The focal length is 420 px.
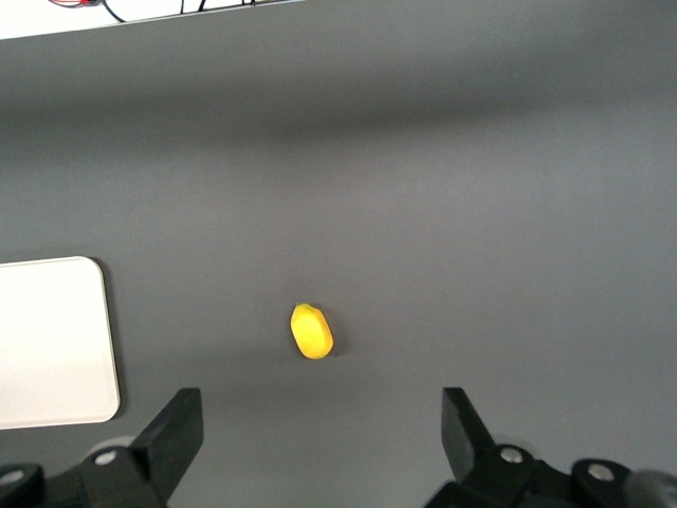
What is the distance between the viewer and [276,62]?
584 millimetres

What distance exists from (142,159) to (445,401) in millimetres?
597

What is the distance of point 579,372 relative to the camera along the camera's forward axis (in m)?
0.599

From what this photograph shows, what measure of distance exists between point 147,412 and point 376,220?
17.83 inches

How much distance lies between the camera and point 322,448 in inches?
24.88

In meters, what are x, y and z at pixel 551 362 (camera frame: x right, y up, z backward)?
(0.293, -0.159, -0.599)

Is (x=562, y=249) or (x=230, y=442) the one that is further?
(x=230, y=442)

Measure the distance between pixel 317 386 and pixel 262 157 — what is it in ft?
1.128

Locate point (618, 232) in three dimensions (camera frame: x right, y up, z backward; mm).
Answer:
(374, 25, -578)

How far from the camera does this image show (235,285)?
614 millimetres

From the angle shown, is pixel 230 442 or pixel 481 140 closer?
pixel 481 140

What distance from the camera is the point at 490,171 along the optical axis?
0.577m

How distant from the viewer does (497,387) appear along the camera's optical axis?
60.6 centimetres

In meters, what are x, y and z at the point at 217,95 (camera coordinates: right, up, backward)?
(-0.180, 0.218, -0.593)

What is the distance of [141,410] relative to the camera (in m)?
0.646

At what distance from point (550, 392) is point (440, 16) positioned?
1.783ft

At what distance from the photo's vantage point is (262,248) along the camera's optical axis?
1.987 feet

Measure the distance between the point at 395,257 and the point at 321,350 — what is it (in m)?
0.165

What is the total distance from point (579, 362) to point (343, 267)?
14.17 inches

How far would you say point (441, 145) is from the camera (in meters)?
0.577

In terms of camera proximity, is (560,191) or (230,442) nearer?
(560,191)
